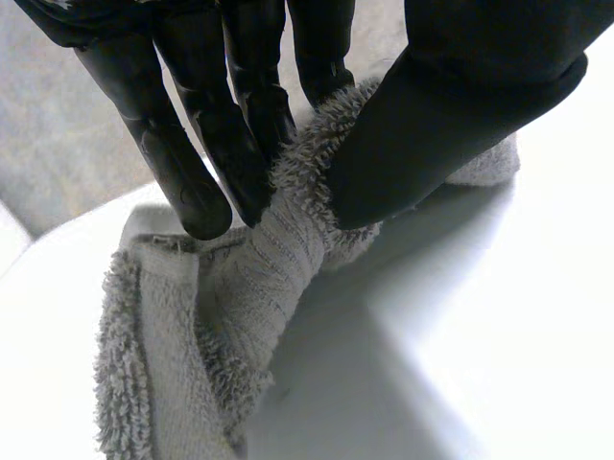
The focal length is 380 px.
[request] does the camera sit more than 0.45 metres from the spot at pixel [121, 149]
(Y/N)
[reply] Y
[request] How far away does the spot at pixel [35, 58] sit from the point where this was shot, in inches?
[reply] I'd say 22.2 inches.
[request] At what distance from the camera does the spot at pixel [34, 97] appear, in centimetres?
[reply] The camera is 58.1 centimetres from the spot at pixel [34, 97].
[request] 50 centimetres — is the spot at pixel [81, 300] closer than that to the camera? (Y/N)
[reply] Y
